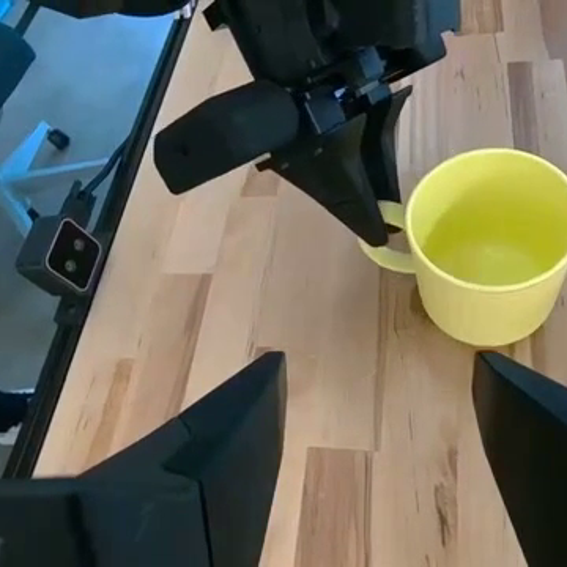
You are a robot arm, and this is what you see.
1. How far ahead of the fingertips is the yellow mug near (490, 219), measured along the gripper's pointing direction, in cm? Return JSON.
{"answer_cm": 19.7}
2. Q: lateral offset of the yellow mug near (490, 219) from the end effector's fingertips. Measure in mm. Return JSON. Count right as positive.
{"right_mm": 79}
